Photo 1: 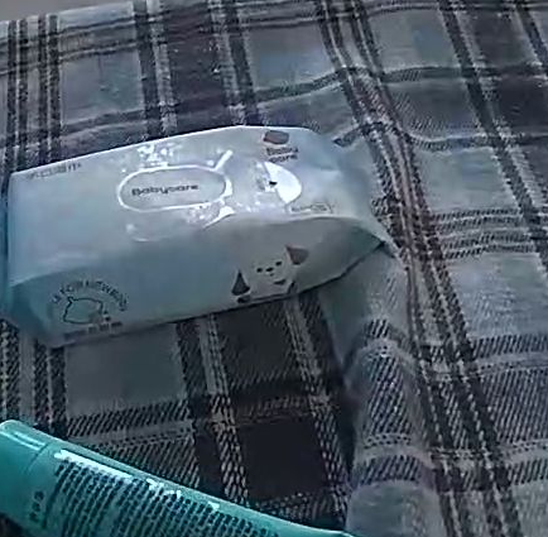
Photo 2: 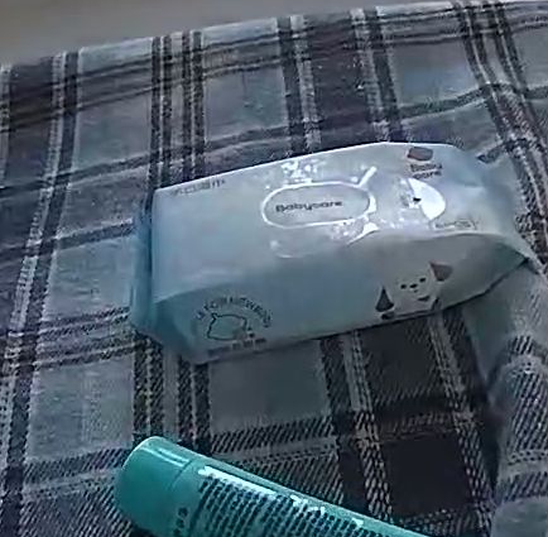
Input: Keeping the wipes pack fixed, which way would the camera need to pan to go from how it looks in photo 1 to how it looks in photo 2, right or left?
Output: Left.
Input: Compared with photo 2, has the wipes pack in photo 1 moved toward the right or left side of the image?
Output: Left.
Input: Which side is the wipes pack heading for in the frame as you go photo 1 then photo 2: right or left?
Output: Right.
